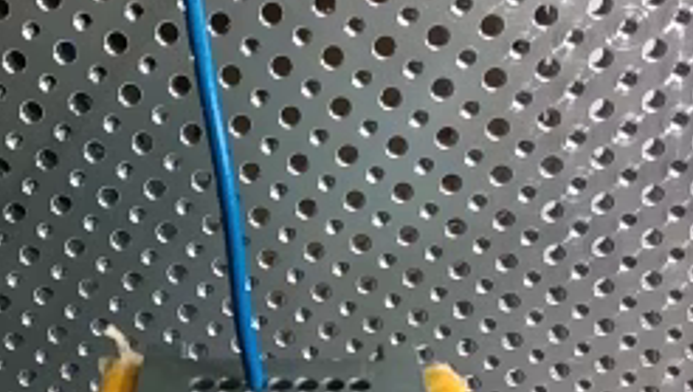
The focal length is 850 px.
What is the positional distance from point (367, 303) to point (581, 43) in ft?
0.444

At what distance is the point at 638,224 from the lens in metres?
0.368

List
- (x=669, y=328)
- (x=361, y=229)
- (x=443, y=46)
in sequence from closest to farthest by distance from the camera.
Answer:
(x=443, y=46) < (x=361, y=229) < (x=669, y=328)

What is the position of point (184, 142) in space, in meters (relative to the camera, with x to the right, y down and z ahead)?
(-0.065, -0.022, 0.339)

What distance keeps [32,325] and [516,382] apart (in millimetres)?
223

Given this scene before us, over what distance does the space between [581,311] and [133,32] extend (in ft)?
0.741

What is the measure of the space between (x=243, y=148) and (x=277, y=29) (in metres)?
0.049

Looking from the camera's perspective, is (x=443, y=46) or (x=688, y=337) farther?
(x=688, y=337)

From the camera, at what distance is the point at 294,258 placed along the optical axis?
0.362 metres

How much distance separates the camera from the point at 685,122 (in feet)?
1.161

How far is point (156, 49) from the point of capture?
0.324m

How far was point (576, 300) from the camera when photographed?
38.0cm

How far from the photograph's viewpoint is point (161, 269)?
359 millimetres

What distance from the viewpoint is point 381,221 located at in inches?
14.25

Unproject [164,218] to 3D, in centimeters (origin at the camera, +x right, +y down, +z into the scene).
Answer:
(-7.6, 0.9, 35.0)

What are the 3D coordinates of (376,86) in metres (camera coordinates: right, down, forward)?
(0.011, -0.043, 0.337)

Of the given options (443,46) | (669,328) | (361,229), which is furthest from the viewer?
(669,328)

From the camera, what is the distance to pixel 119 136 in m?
0.336

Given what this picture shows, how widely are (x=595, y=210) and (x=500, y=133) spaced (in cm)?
5.4

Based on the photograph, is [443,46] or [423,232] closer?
[443,46]

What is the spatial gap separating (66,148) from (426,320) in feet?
0.563

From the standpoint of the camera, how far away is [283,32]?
0.326 metres

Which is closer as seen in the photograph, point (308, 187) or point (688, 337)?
point (308, 187)
